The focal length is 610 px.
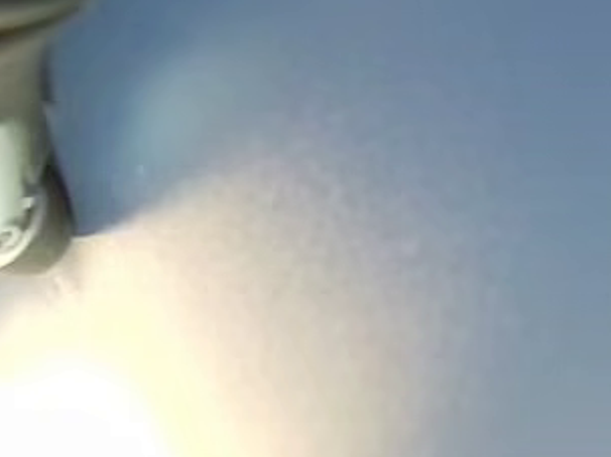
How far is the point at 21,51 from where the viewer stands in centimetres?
6.7

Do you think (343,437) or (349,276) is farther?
(343,437)

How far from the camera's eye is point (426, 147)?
2.36 inches

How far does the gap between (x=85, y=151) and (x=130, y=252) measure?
0.079ft

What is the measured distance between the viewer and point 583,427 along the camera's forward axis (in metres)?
0.061

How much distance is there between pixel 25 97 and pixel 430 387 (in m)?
0.057

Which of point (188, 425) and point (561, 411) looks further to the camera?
point (188, 425)

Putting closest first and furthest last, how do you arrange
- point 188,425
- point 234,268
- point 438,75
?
1. point 438,75
2. point 234,268
3. point 188,425

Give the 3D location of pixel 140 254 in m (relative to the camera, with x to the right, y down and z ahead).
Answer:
(-0.027, 0.004, 0.105)

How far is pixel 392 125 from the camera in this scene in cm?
6.2

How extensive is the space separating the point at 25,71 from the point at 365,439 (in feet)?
0.214

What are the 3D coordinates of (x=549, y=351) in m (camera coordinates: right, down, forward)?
(0.024, 0.012, 0.061)

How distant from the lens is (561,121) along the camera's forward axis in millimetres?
52

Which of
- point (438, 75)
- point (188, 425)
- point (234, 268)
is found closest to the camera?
point (438, 75)

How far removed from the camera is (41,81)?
0.076 metres

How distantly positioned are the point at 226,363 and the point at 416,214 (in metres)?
0.047

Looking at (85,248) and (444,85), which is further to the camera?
(85,248)

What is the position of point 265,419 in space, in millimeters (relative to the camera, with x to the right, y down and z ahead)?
(-6, 32, 108)

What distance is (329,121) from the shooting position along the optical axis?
0.218 feet

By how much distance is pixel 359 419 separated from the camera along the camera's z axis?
0.089 metres

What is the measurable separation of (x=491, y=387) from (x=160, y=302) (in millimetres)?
57

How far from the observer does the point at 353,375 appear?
3.12 inches
